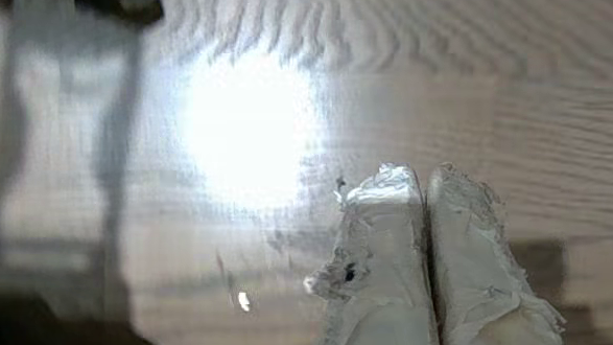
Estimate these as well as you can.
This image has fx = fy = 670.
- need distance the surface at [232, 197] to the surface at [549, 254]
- 273 millimetres
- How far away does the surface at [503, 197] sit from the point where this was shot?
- 558 millimetres
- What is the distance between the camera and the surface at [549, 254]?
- 550 millimetres
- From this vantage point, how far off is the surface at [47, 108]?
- 590 millimetres
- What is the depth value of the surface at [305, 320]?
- 572 millimetres
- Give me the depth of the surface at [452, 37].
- 564 millimetres
